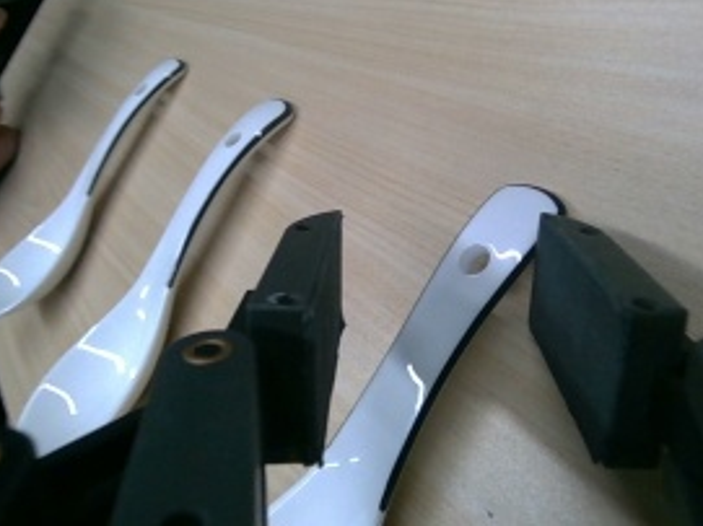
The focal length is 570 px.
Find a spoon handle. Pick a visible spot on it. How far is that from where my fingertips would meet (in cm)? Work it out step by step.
Where the fingertips would meet: pixel (427, 247), depth ≈ 11.2 cm
Spoon handle: pixel (131, 117), depth ≈ 23.9 cm
Forward = object depth − fingertip depth = 23.9 − 11.2 = 12.7 cm
Right of the fingertips ≈ -11.6 cm
Down from the fingertips ≈ -4.8 cm
Straight-line distance = √(forward² + right² + down²) = √(12.7² + (-11.6)² + (-4.8)²) = 17.9 cm
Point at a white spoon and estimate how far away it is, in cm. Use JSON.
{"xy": [29, 270], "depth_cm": 23.1}
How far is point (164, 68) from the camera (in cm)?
24.5
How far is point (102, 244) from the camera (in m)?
0.234
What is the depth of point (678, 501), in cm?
6.4
